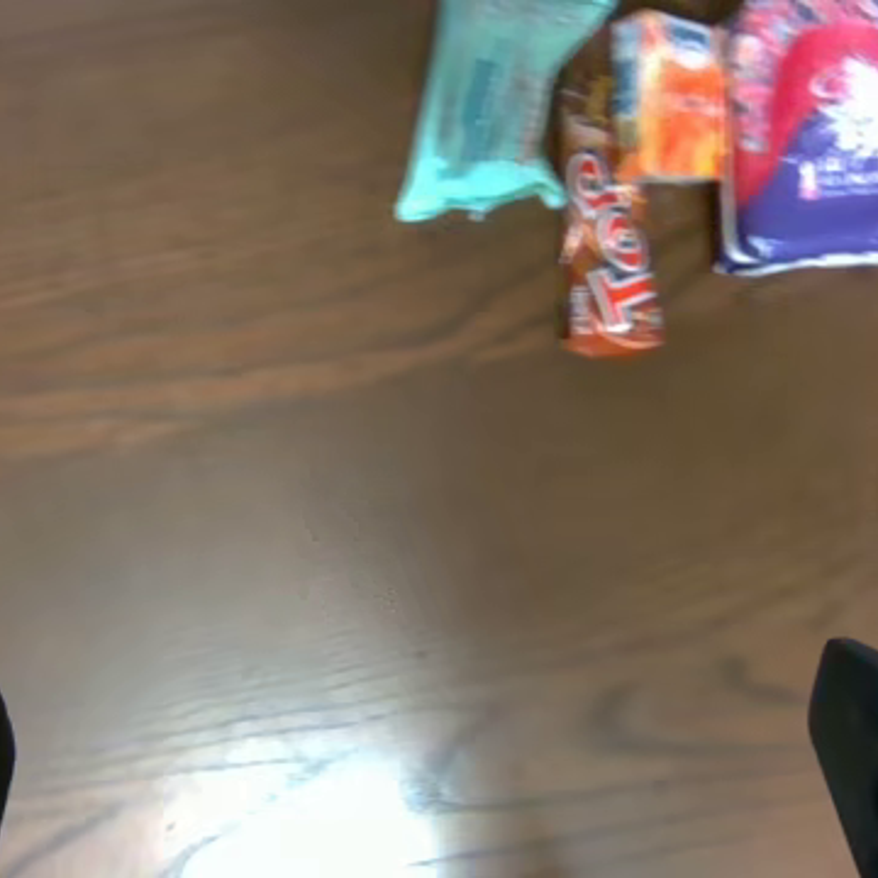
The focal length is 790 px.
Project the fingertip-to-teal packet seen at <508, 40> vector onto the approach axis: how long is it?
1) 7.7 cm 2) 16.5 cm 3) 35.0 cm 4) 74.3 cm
3
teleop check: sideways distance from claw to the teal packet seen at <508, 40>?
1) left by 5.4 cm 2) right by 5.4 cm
2
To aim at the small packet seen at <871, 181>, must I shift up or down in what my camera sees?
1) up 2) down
1
